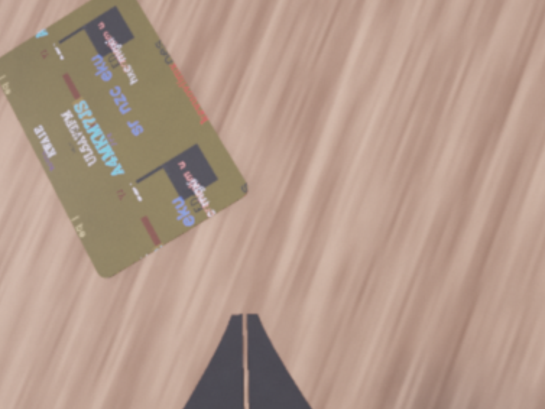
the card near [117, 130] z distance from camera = 0.183m
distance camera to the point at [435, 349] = 0.160m
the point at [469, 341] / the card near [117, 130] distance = 0.124m
